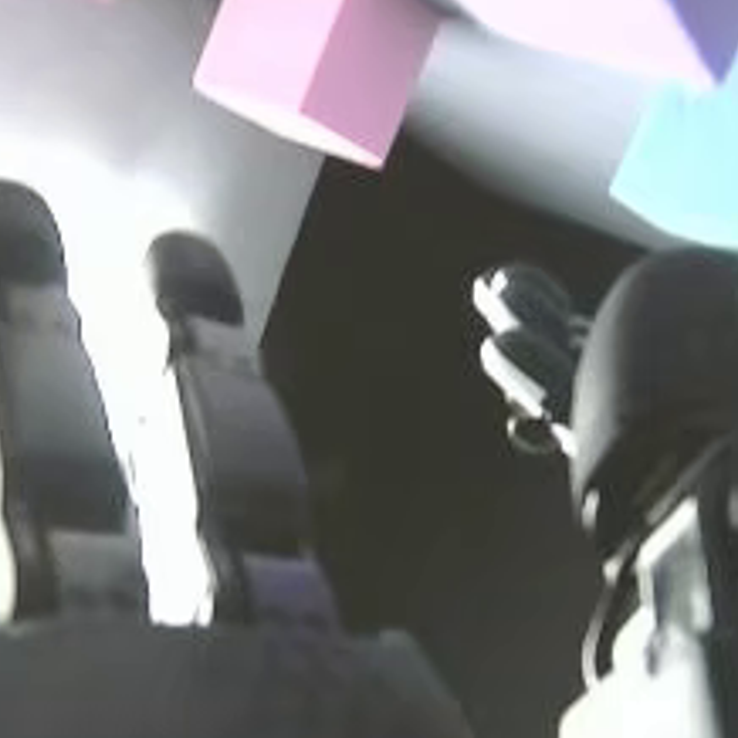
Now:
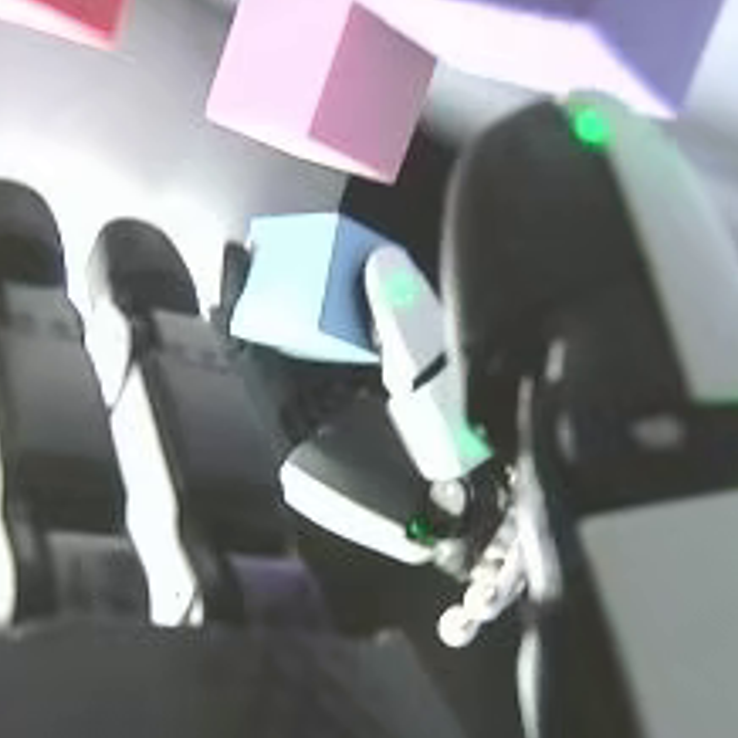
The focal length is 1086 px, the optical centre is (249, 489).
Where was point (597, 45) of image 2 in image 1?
[657, 3]
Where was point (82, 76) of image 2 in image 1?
[65, 39]
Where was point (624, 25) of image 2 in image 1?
out of view
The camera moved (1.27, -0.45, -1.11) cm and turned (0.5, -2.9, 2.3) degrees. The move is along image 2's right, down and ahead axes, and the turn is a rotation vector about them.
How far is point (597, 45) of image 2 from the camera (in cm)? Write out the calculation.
Match in image 1: (657, 3)
Lens distortion: too large to triangulate
Depth ~ 18.2 cm
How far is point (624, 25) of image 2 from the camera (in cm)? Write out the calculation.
Match in image 1: out of view, so can't triangulate
Depth ~ 18.3 cm
